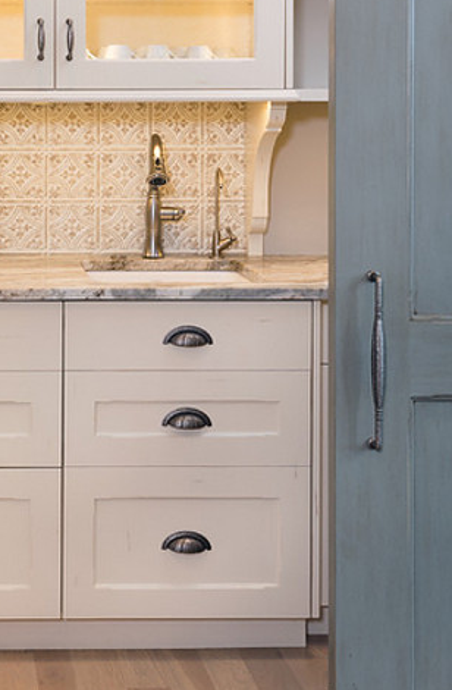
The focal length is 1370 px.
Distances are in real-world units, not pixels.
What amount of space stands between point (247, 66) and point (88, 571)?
50.7 inches

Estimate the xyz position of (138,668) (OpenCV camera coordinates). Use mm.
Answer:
(-204, 751, 3271)

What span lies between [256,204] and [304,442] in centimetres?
72

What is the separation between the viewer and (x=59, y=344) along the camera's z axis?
127 inches

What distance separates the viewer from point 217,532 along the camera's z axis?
332 centimetres

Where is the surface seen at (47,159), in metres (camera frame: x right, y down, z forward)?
(-0.49, -0.51, 3.74)

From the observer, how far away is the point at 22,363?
3.23 m

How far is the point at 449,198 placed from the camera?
2.35 metres

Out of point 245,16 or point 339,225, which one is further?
point 245,16

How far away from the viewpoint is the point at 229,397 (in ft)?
10.8

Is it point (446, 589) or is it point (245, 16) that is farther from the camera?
point (245, 16)

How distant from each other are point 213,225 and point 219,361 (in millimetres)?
661

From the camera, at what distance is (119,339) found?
3246 millimetres

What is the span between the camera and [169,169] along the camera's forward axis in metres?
3.78

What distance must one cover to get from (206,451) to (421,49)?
1.30 metres

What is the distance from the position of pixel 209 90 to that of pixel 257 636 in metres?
1.35

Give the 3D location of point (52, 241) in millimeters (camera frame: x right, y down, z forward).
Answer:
(-481, -286, 3775)

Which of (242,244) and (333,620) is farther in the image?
(242,244)

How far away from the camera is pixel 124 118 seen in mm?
3749

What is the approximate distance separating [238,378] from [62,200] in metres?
0.83

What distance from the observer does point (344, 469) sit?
2380 millimetres
